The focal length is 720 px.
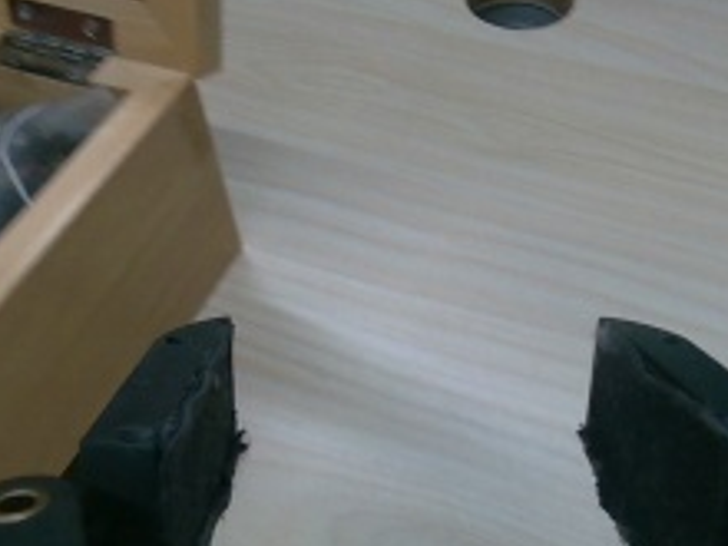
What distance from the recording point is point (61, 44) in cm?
21.0

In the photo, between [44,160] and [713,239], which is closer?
[44,160]

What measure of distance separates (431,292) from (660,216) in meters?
0.088

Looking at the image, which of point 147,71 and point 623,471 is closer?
point 623,471

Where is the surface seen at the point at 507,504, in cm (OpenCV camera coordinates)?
(4.0, 6.4, 19.5)

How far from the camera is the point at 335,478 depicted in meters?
0.203

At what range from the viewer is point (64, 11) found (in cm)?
20.7

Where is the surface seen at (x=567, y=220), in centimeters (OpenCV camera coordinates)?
(7.2, -1.8, 25.8)

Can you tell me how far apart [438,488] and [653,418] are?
0.407 ft

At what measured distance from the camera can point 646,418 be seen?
0.085 m

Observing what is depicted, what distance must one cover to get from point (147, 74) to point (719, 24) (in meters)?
0.255

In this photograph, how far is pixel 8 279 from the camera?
0.517ft

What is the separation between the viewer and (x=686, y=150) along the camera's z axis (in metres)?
0.277

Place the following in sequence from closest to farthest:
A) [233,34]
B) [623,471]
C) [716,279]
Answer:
[623,471] < [716,279] < [233,34]

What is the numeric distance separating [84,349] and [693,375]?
0.153m

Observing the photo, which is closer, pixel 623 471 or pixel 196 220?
pixel 623 471

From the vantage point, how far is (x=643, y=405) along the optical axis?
86 millimetres

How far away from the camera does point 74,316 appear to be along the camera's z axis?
7.06 inches

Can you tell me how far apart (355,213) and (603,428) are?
178mm

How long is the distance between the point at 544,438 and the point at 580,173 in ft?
0.364

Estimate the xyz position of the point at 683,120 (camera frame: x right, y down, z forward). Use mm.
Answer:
(125, -59, 287)

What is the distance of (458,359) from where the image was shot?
22.5 centimetres

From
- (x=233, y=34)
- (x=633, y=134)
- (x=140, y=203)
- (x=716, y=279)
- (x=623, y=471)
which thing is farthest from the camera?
(x=233, y=34)
